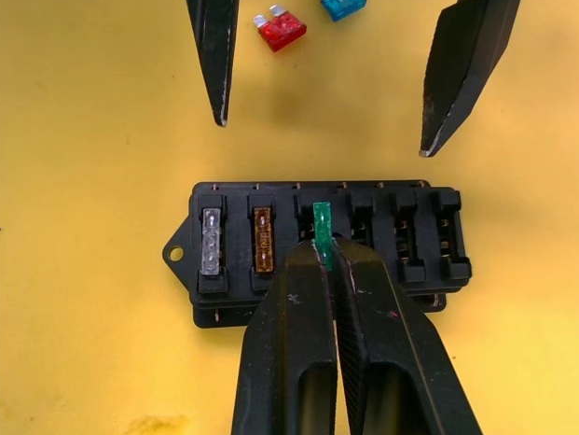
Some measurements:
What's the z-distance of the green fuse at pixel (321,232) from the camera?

Roughly 10.3 centimetres.

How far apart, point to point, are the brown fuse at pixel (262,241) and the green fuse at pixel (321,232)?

Roughly 2.2 centimetres.

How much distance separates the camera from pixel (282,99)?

Roughly 15.3 centimetres.

